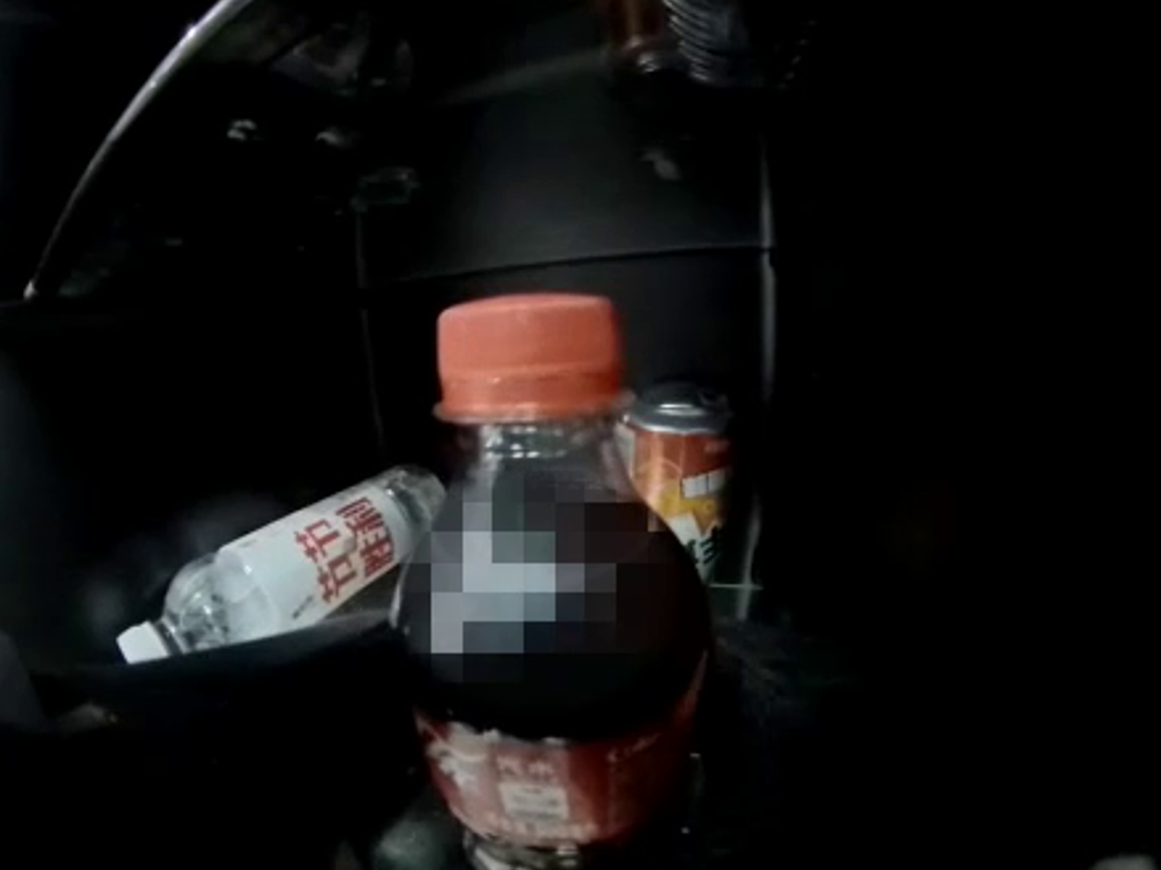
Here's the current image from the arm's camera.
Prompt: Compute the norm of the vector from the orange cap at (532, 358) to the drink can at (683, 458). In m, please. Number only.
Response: 0.167

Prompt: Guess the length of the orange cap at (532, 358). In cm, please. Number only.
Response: 3.1

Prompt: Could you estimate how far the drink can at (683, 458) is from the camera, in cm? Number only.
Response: 20.7

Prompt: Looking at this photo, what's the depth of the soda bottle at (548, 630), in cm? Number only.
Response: 6.1

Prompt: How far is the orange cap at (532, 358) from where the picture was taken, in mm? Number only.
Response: 61

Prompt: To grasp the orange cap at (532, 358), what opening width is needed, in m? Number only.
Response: 0.020

